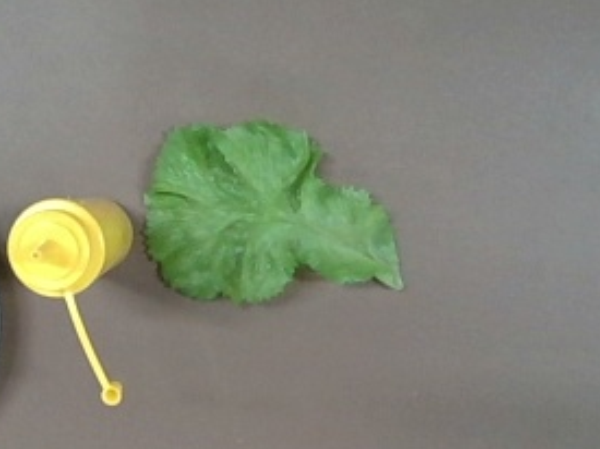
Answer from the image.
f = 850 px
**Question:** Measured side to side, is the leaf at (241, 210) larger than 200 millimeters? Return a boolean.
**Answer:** False

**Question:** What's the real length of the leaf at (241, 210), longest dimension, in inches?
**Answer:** Approx. 5.7 inches

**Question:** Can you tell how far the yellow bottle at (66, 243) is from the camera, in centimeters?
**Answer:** Approx. 39.2 centimeters

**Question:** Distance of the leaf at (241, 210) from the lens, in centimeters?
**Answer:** Approx. 52.3 centimeters

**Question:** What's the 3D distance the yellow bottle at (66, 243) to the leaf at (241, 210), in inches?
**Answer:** Approx. 6.4 inches

